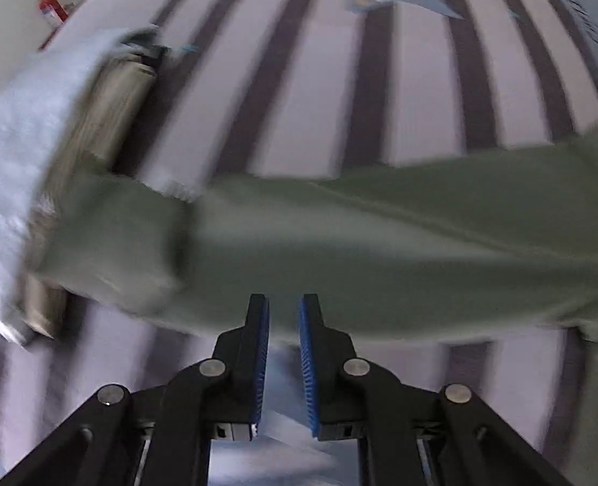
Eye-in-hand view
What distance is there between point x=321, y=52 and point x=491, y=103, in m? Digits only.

0.160

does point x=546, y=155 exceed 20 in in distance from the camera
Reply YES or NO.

NO

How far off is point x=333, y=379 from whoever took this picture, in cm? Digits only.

8.0

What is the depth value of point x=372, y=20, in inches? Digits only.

10.8

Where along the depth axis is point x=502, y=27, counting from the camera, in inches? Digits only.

10.3

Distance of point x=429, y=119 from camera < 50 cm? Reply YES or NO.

YES

